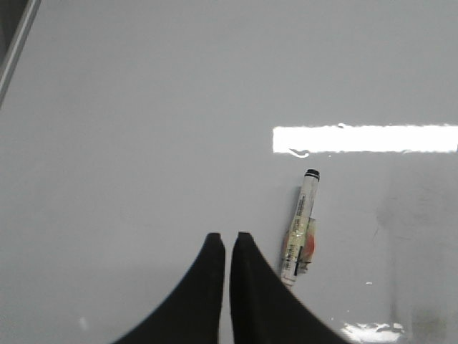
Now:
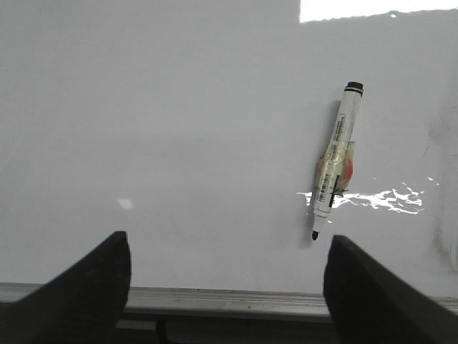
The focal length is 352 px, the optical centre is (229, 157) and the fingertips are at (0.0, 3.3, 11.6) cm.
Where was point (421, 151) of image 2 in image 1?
[372, 232]
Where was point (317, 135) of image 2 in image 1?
[283, 213]
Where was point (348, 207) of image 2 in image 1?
[313, 278]
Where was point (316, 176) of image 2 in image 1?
[283, 249]
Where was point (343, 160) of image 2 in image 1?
[306, 233]
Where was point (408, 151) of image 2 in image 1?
[361, 232]
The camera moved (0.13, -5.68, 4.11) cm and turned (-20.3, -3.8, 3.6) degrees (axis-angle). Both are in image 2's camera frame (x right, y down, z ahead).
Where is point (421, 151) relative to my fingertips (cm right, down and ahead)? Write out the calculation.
Same point in image 1: (372, 232)
Lens distortion: small
Corrected for the turn = (372, 232) rotated by (20.3, 3.8, -3.6) degrees = (400, 96)
Shift in y = 96 - 151 = -55 px
Pixels from centre = 96 - 157 = -61 px
Depth = (focal length × move down - pixels from centre × move ahead) / shift = (352 × (-5.68) - (-61) × 4.11) / (-55) = (-1999.36 - (-250.71)) / (-55) = -1748.65 / (-55) = 31.8 cm
Right of the camera ≈ 17.2 cm
Down from the camera ≈ -0.5 cm
From the fingertips = (right, down, depth) - fingertips = (17.2, -0.5, 31.8) - (0.0, 3.3, 11.6) = (17.2, -3.8, 20.2) cm
Between the fingers? no
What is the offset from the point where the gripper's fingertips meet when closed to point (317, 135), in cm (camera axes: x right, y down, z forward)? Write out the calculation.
Same point in image 1: (283, 213)
Lens distortion: small
Corrected for the turn = (283, 213) rotated by (20.3, 3.8, -3.6) degrees = (307, 82)
Shift in y = 82 - 135 = -53 px
Pixels from centre = 82 - 157 = -75 px
Depth = (focal length × move down - pixels from centre × move ahead) / shift = (352 × (-5.68) - (-75) × 4.11) / (-53) = (-1999.36 - (-308.25)) / (-53) = -1691.11 / (-53) = 31.9 cm
Right of the camera = (x - centre x) × depth / focal length = (317 - 229) × 31.9 / 352 = 8.0 cm
Down from the camera = (y - centre y) × depth / focal length = (135 - 157) × 31.9 / 352 = -2.0 cm
From the fingertips = (right, down, depth) - fingertips = (8.0, -2.0, 31.9) - (0.0, 3.3, 11.6) = (8.0, -5.3, 20.3) cm
Between the fingers? no
